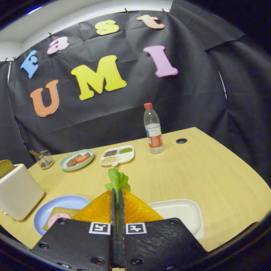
1. point (53, 103) or the white tray seen at (179, 214) nearer to camera
Tell me briefly.
The white tray seen at (179, 214).
2. What is the distance between the camera and the blue plate seen at (43, 213)? Answer in cm. Tell me briefly.
Somewhere near 19.5 cm.
3. Tell which is farther away: the wooden table seen at (198, 170) or point (180, 198). Answer in a sentence.
I'd go with the wooden table seen at (198, 170).
4. Please estimate how far the wooden table seen at (198, 170) lies from point (140, 136). Answer in cm. Tell me briefly.
About 57.2 cm apart.
5. Let me know whether point (140, 136) is farther from the camera than 57 cm.
yes
6. Point (77, 153): less than 150 cm from camera?
yes
7. distance from the white tray seen at (179, 214) to point (54, 99)? Answer in cm. Tell me briefly.
Roughly 108.3 cm.
